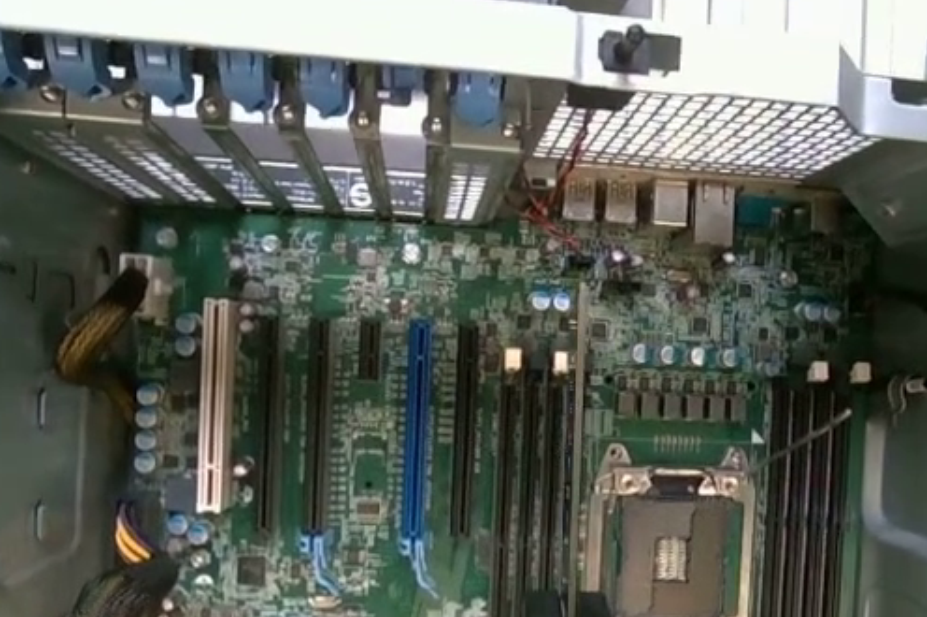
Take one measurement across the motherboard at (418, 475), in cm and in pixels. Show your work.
Actual size ≈ 27.2 cm
Edges: (133, 485), (760, 465)
Size in the image = √((760 - 133)² + (485 - 465)²) = 627 px
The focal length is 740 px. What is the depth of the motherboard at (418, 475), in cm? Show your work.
Depth = focal length × actual size / size in the image = 740 × 27.2 / 627 = 32.1 cm
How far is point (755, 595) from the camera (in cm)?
33.8
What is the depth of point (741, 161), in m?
0.274
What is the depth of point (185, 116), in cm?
19.9
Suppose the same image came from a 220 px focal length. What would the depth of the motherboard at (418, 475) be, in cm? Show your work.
Depth = focal length × actual size / size in the image = 220 × 27.2 / 627 = 9.5 cm
